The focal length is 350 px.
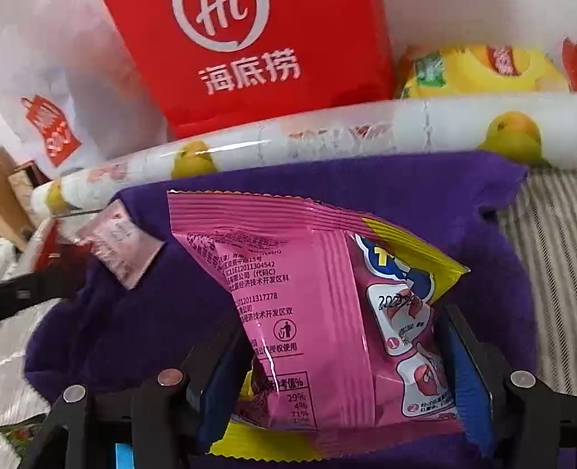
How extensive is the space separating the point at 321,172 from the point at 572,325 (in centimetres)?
19.4

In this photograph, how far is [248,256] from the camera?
0.094m

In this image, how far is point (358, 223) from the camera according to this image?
9.9cm

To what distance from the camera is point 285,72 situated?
25.7cm

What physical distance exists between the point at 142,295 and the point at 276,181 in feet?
0.462

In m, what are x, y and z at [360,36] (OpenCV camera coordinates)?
(0.048, -0.146, 0.220)

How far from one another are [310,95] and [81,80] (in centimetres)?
24.2

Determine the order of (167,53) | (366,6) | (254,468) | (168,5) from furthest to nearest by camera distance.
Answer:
(167,53), (168,5), (366,6), (254,468)

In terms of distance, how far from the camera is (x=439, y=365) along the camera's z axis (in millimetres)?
87

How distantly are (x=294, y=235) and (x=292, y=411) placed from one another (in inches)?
1.88

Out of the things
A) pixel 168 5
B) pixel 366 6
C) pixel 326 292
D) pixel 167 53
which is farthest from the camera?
pixel 167 53

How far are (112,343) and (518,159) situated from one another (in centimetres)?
32.8

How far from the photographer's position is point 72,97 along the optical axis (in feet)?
0.955

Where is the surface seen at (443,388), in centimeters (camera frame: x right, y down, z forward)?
(4.2, 4.4, 8.3)

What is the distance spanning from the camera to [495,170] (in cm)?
17.7

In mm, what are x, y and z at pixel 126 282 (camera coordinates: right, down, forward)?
(-137, 41, 266)

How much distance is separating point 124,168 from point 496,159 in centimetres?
31.9

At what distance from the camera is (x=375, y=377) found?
8.0cm

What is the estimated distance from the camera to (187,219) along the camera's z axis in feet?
0.355

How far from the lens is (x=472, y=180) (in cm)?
18.5

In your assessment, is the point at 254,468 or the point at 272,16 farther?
the point at 272,16

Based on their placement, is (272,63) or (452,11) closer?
(272,63)

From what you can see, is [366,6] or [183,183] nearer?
[366,6]
